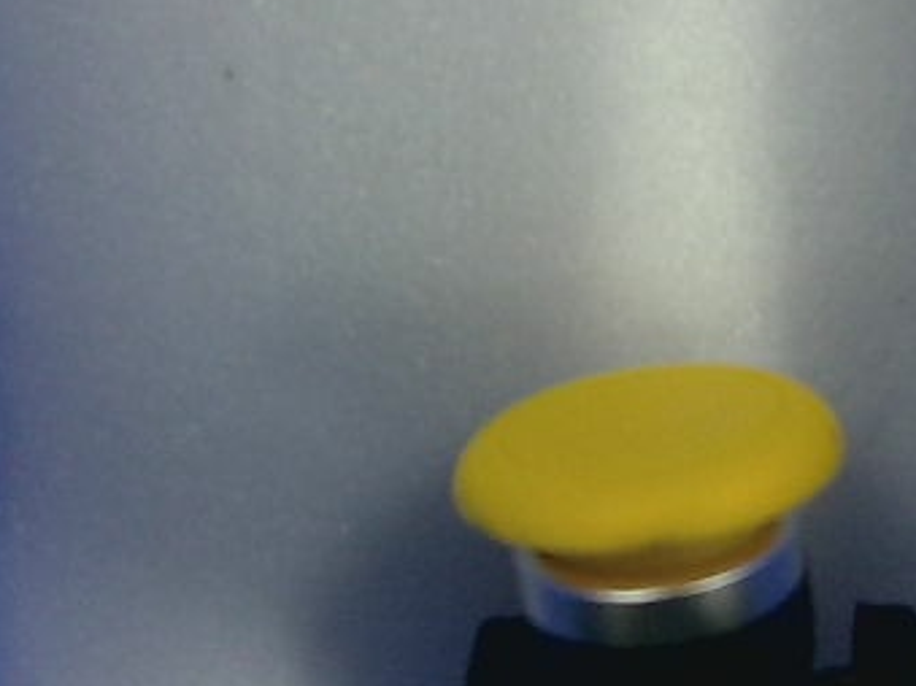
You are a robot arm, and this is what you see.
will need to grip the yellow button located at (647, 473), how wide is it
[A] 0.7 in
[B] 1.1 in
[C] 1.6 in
[C]
